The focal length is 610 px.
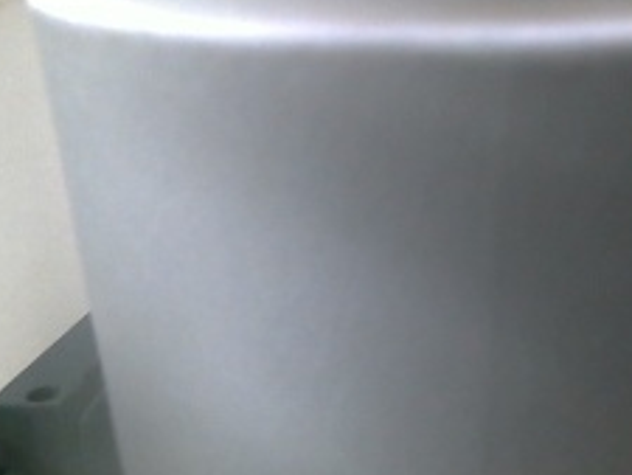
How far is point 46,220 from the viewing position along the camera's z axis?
126mm

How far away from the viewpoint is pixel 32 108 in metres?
0.119

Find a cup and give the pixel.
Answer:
(408, 285)

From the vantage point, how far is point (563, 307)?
0.041 metres

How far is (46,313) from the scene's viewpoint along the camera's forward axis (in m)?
0.116
